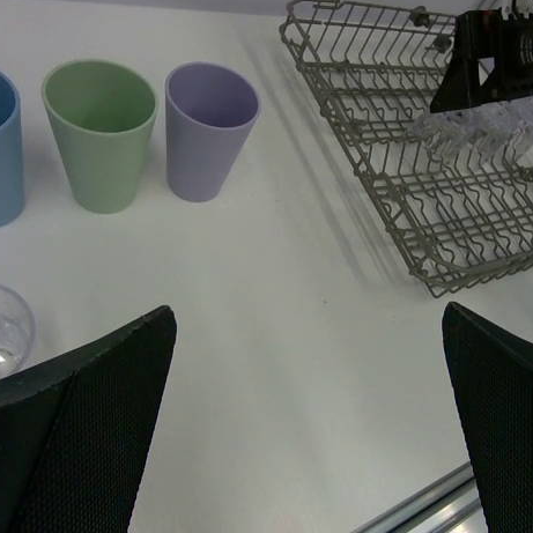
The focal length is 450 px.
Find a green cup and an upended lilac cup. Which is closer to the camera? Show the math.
Green cup: at (101, 105), depth ≈ 41.3 cm
Upended lilac cup: at (212, 100), depth ≈ 45.7 cm
Compare the depths: 41.3 < 45.7
Closer to the camera: green cup
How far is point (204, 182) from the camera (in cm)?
46.7
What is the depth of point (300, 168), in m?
0.583
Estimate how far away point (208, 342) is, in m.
0.426
